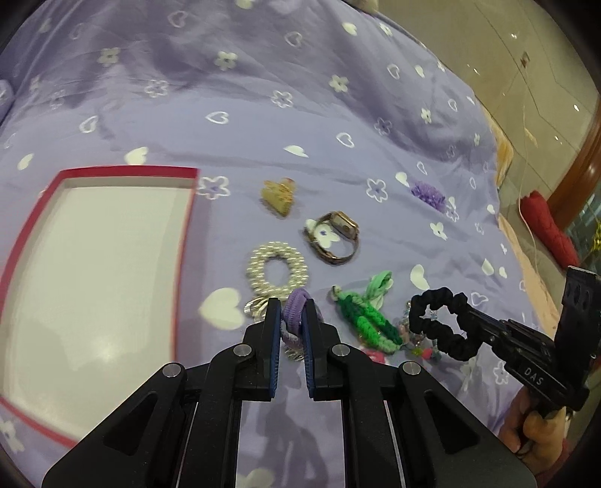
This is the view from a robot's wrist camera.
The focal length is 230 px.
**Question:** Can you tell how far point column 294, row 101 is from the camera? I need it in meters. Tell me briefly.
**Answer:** 0.397 m, roughly.

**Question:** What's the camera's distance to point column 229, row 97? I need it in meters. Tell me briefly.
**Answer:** Looks like 0.352 m.

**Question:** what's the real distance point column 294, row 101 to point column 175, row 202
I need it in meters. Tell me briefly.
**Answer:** Around 0.318 m.

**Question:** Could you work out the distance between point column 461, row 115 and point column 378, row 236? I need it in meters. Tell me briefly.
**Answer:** Estimated: 0.572 m.

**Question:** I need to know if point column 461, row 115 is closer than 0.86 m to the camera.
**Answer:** yes

